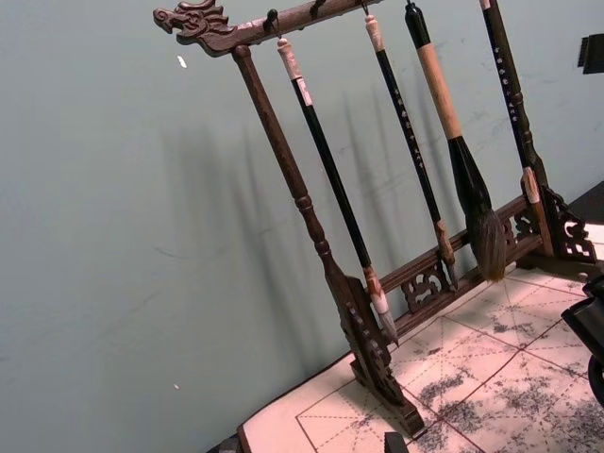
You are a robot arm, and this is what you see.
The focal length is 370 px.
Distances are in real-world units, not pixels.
Compute the norm of the vector from the point at (x=450, y=440) to the point at (x=328, y=54). Answer: about 13.8 inches
Please report the distance between the lens and the point at (x=450, y=440). Answer: about 9.6 inches
Okay, the point at (x=127, y=191) versus the point at (x=383, y=128): which one's closer to the camera? Answer: the point at (x=127, y=191)
need distance the point at (x=127, y=191) to the point at (x=391, y=26) Answer: about 12.5 inches
